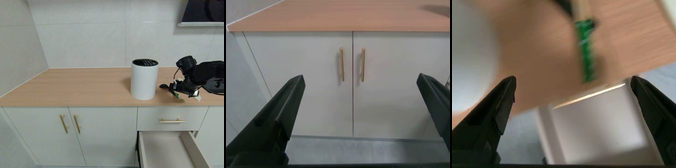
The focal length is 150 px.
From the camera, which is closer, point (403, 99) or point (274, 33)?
point (274, 33)

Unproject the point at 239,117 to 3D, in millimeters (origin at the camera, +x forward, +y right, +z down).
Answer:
(631, -387, 133)

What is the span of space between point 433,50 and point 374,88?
10.57 inches

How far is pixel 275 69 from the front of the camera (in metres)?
0.661

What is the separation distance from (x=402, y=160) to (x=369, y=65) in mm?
658

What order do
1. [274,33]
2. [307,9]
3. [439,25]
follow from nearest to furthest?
[439,25] → [274,33] → [307,9]

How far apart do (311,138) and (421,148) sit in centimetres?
71.7

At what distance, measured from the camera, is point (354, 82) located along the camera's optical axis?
0.656m

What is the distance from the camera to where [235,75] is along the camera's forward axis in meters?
0.606

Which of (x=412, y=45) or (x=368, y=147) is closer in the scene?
(x=412, y=45)

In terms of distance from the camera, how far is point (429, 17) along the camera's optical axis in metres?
0.554

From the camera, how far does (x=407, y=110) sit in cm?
72.8

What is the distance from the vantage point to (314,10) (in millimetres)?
723

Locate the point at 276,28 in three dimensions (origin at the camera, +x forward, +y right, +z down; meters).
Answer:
(0.541, -0.210, -0.191)

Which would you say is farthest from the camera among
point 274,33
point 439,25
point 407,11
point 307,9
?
point 307,9

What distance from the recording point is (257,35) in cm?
57.4

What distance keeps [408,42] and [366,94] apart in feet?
0.940

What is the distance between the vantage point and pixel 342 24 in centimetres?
51.9

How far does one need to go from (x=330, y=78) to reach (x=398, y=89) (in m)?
0.300

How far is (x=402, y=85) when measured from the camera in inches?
25.12

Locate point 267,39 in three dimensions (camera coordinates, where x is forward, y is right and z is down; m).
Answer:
(0.580, -0.255, -0.161)

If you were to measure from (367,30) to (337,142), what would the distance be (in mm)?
759

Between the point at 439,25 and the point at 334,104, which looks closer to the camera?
the point at 439,25
